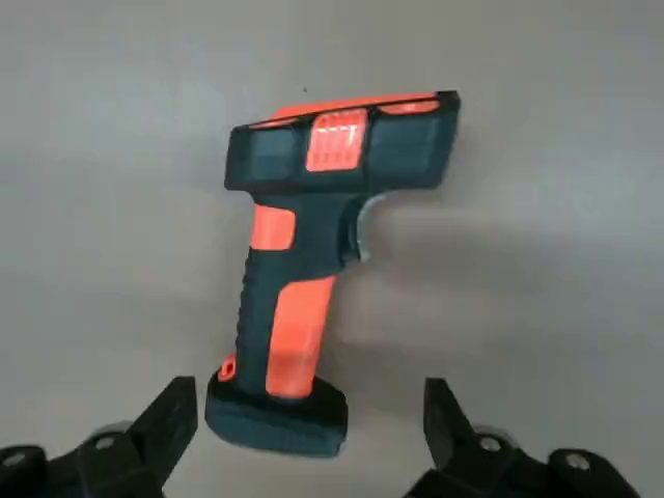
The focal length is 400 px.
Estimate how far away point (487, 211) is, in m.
0.22
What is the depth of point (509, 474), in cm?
8.9
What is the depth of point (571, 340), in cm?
23.3
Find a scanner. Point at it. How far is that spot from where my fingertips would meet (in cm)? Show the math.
Where the fingertips would meet: pixel (312, 385), depth ≈ 15.6 cm
Scanner: pixel (301, 259), depth ≈ 17.8 cm
Forward = object depth - fingertip depth = 17.8 - 15.6 = 2.2 cm
Right of the fingertips ≈ -0.6 cm
Down from the fingertips ≈ -4.8 cm
Total distance = √(forward² + right² + down²) = √(2.2² + (-0.6)² + (-4.8)²) = 5.3 cm
